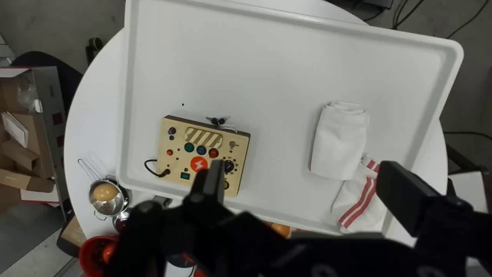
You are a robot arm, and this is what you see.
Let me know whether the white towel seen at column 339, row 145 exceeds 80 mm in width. Yes
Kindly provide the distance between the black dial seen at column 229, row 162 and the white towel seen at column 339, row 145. 233 mm
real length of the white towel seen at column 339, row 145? 160 mm
